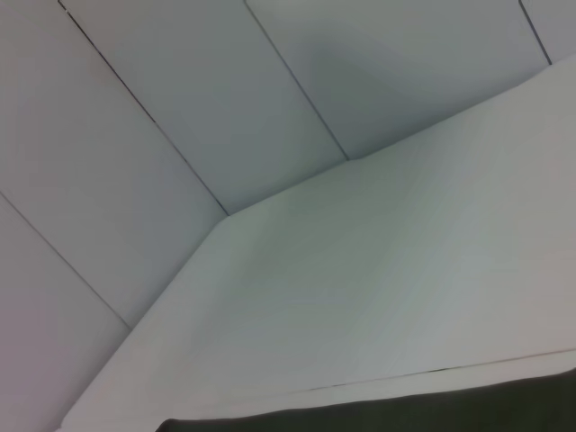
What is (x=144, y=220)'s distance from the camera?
3.767 ft

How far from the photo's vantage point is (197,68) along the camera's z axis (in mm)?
1075

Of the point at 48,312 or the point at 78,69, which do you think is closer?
the point at 48,312

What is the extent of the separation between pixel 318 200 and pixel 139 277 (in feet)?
1.33

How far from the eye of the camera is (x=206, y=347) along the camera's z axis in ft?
2.57

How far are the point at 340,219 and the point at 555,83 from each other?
36.1 cm

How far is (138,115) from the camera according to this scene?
118.5cm

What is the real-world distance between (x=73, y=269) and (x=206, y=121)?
0.40m

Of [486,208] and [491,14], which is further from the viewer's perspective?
[491,14]

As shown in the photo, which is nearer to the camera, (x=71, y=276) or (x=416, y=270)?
(x=416, y=270)

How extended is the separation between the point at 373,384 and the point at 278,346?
185 mm

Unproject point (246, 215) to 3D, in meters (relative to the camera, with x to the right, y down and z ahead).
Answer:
(-0.105, -0.006, 1.206)

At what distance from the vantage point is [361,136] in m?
1.01

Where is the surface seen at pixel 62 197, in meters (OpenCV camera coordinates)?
(-0.433, -0.039, 1.030)

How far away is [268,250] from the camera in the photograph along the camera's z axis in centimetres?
94.3

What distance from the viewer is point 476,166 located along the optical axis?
72.1cm

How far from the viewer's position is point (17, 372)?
0.90 metres
